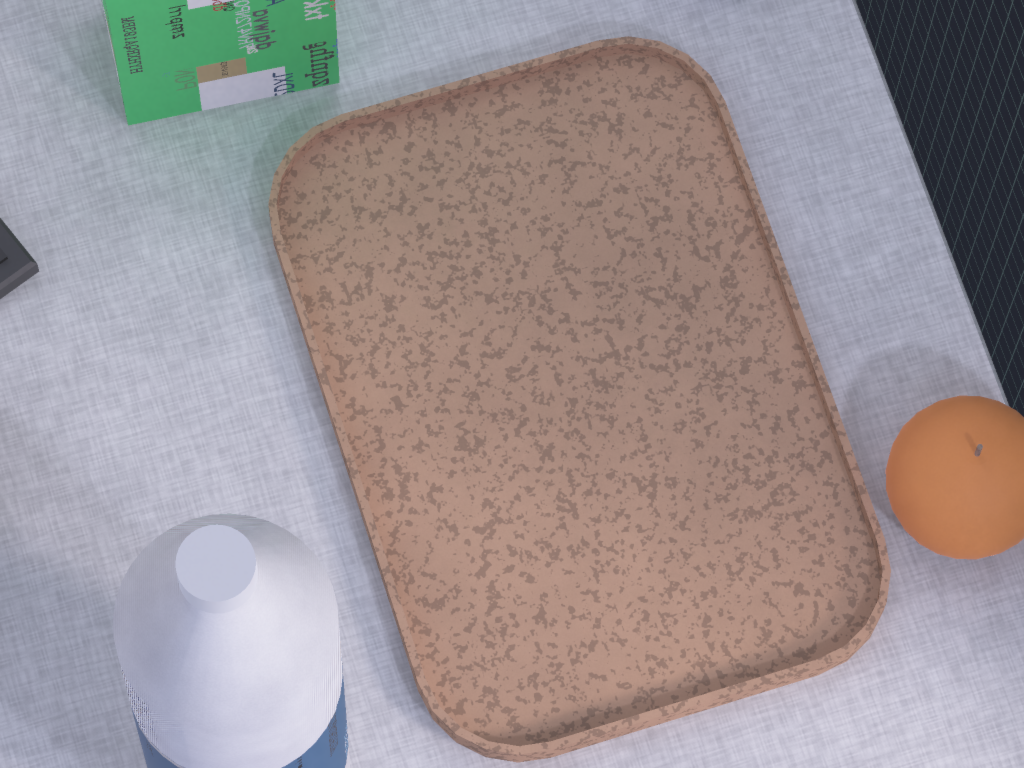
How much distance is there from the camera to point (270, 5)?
1.875 m

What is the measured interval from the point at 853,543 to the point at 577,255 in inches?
7.30

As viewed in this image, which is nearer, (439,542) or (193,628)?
(193,628)

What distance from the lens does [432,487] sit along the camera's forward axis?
6.253 feet

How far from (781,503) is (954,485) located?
94 mm

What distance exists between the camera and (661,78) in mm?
1974

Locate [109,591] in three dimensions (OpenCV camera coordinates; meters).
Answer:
(-0.180, 0.093, 1.891)

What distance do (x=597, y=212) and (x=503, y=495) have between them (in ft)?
0.473

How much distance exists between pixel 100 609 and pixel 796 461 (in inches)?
12.64

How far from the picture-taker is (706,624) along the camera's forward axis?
1.887 meters

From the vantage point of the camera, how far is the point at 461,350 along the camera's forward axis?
1928 millimetres

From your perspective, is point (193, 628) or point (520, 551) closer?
point (193, 628)

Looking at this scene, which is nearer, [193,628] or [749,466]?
[193,628]

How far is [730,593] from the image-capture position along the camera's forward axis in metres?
1.892

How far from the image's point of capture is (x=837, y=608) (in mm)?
1891

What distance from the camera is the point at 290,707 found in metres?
1.634

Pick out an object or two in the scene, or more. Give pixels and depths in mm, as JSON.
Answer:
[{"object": "tray", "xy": [576, 399], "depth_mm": 1921}]

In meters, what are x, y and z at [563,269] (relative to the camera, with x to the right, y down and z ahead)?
(0.024, -0.053, 1.942)
